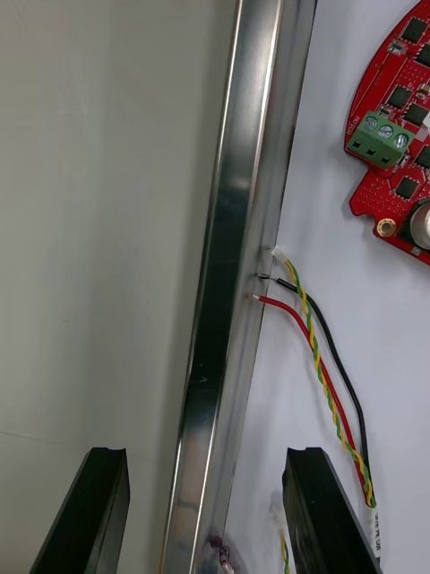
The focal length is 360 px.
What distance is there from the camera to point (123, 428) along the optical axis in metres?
0.148

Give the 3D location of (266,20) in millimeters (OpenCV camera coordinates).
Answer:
(14, -64, 84)

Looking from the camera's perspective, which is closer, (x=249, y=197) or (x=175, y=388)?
(x=249, y=197)

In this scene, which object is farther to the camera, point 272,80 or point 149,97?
point 149,97

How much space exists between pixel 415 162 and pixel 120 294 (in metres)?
0.111

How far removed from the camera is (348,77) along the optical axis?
4.41 inches

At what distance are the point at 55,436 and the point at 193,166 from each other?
126 mm

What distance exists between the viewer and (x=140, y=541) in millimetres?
161

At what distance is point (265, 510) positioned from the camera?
0.149 metres

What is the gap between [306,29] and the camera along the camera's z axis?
10.5 centimetres

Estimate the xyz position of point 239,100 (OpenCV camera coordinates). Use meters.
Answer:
(0.008, -0.047, 0.088)

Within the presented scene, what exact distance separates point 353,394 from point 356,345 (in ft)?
0.062

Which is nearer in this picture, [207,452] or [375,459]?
[207,452]

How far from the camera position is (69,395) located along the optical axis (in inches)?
5.79

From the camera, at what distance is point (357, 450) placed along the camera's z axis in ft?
0.457

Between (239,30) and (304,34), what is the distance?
0.098ft

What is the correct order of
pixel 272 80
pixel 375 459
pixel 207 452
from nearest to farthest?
pixel 272 80 < pixel 207 452 < pixel 375 459

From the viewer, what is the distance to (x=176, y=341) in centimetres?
13.8

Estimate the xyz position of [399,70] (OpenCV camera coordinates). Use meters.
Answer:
(0.060, -0.067, 0.108)

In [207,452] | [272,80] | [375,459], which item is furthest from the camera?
[375,459]

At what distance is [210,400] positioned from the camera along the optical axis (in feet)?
0.351

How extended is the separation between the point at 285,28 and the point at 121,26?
0.060 m

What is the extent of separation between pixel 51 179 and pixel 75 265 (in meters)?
0.032
